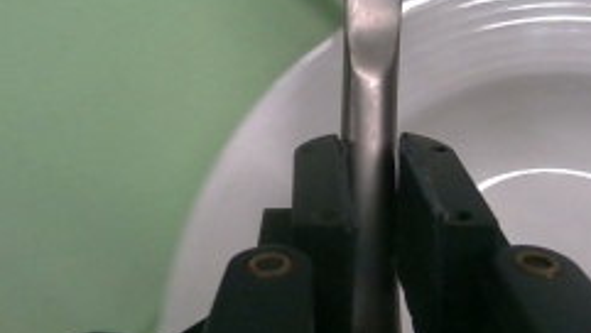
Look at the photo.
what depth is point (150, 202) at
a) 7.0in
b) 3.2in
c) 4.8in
a)
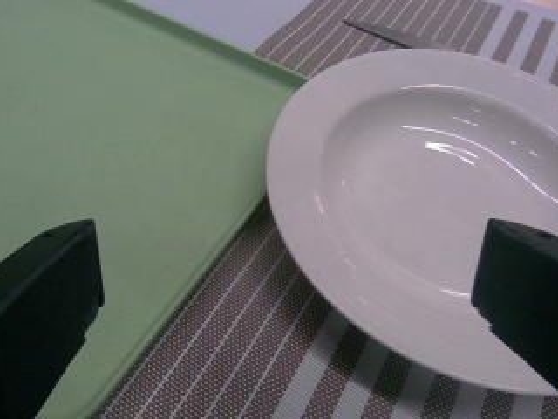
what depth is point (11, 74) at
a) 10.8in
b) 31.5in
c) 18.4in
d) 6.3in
a)
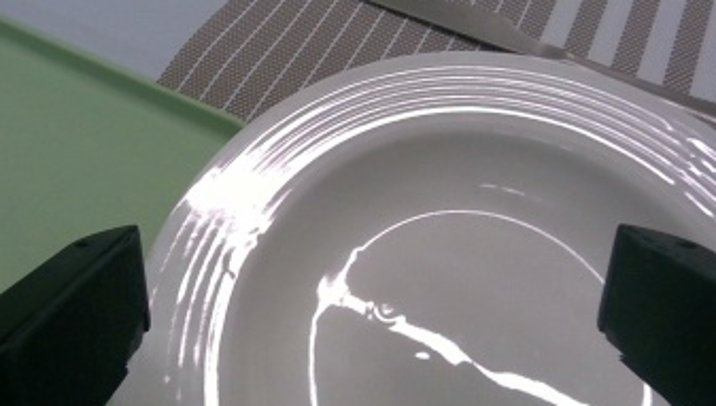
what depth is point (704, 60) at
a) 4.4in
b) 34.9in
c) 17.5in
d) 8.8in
d)
